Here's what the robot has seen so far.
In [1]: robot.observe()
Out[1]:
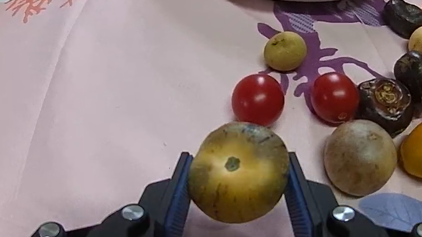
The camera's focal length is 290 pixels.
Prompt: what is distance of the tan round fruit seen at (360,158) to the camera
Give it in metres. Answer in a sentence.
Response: From where the picture was taken, the tan round fruit seen at (360,158) is about 0.126 m away.

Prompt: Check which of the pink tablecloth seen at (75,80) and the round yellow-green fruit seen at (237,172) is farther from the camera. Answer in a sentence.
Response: Looking at the pink tablecloth seen at (75,80) and the round yellow-green fruit seen at (237,172), the one further back is the pink tablecloth.

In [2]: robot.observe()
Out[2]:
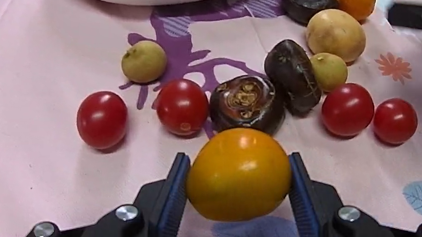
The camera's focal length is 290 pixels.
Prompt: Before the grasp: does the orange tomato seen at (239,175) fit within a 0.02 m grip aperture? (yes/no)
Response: no

